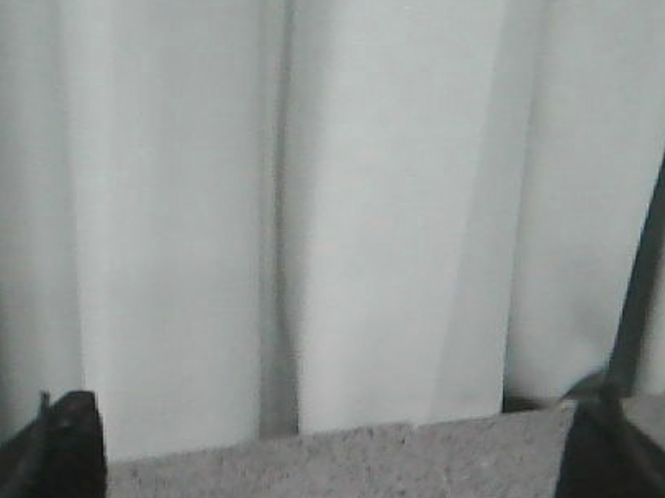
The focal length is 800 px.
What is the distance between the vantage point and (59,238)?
1.184 ft

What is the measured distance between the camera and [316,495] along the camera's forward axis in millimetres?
410

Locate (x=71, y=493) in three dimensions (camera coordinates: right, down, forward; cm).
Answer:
(-3.0, 2.9, 9.6)

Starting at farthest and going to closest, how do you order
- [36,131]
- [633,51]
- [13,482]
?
[633,51] → [36,131] → [13,482]

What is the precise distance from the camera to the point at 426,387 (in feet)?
1.48

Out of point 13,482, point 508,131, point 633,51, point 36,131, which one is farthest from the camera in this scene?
point 633,51

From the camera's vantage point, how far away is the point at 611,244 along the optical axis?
496mm

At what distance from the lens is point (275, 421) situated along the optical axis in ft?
1.49

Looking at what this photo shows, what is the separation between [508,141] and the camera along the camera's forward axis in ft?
1.27

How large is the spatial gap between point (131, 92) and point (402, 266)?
0.16 meters

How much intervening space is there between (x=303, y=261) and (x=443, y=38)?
0.428ft

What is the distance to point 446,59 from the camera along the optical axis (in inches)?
14.08

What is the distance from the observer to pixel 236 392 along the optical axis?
0.42 meters

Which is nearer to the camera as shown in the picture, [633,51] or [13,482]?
[13,482]

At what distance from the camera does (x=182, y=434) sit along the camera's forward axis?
418 millimetres

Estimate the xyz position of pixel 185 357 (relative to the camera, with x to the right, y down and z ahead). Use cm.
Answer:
(-7.1, 5.3, 39.6)

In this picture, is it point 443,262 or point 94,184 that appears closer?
point 94,184

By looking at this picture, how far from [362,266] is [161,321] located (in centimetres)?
10.2

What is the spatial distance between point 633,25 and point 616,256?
0.14m

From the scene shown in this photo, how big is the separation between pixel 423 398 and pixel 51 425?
14.60 inches

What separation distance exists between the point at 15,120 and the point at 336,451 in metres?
0.23

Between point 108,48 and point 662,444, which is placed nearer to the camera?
point 108,48

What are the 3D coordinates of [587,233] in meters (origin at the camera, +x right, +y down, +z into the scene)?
(0.154, -0.010, 0.489)
